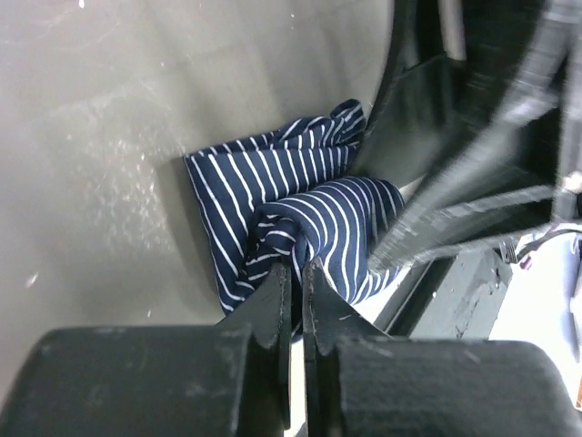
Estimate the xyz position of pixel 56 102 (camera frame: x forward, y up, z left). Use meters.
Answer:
(0.113, 0.038, 0.077)

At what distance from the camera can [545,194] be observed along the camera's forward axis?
13.2 cm

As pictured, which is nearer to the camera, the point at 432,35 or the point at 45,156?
the point at 45,156

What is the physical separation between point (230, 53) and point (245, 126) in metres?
0.032

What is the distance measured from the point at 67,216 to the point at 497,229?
165mm

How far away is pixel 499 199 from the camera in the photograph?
0.136 metres

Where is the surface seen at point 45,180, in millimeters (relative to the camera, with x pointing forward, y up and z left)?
(112, 12, 80)

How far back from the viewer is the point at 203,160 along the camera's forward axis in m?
0.138

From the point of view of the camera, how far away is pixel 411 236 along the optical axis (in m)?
0.148

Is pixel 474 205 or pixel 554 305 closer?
pixel 474 205

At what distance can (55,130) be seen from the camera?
113 millimetres

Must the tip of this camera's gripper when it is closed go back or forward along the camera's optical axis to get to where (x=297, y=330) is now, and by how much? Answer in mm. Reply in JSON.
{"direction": "back", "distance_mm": 40}

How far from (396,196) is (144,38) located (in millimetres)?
126

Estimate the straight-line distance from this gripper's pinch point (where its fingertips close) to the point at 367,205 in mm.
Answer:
41

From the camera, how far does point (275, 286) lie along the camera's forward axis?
0.108 meters

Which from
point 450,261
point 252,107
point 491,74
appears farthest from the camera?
point 450,261

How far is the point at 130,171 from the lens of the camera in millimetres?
129

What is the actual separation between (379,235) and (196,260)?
79 mm

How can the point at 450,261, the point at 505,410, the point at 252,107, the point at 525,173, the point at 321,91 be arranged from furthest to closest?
the point at 450,261
the point at 321,91
the point at 252,107
the point at 525,173
the point at 505,410

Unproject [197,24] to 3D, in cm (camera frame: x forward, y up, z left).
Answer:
(14.7, 8.1, 4.1)

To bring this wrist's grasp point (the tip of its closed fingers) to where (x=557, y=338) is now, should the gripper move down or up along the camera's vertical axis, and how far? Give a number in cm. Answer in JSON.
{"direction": "down", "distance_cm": 17.8}

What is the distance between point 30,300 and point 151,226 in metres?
0.044

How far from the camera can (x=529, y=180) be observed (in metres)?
0.135

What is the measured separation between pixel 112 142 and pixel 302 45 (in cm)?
11.4

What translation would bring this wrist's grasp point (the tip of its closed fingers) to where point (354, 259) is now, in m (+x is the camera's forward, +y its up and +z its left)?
(0.001, 0.002, -0.024)

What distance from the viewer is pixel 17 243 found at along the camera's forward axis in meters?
0.107

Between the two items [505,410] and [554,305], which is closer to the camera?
[505,410]
